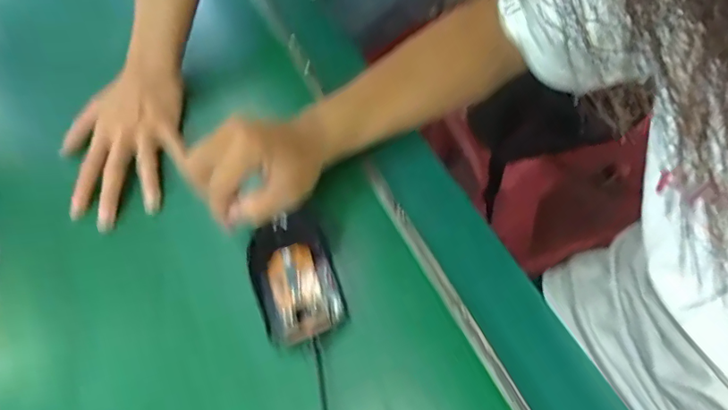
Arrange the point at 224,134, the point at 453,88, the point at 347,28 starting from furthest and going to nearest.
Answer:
the point at 347,28 → the point at 453,88 → the point at 224,134

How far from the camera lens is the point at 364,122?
1.362 ft

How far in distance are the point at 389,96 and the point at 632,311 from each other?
0.298 meters

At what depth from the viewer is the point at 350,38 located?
0.793 m

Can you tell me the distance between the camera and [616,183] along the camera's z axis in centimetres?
95.3

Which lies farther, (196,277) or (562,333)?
(196,277)

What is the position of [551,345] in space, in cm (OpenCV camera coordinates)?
(15.7, 11.7, 42.1)

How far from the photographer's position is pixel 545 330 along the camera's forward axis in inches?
16.63

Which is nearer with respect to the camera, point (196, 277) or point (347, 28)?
point (196, 277)

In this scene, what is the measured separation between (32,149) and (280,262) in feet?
3.257

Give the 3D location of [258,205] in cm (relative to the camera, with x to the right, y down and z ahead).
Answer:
(-7.9, 0.0, 37.4)

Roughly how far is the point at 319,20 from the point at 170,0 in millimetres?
226

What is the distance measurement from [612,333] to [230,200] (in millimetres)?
369

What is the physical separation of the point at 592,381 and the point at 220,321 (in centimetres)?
41.4

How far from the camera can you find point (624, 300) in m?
0.476

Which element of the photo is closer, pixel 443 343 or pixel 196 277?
pixel 443 343

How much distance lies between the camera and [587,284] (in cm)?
51.5

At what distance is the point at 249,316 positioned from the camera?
2.055 feet

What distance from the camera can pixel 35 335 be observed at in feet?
1.667

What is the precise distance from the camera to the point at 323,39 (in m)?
0.747

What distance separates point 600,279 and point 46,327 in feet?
1.856

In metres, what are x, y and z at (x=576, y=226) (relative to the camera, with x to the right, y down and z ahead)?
(0.402, 0.040, 0.952)

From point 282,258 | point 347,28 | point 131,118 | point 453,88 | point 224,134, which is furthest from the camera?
point 347,28
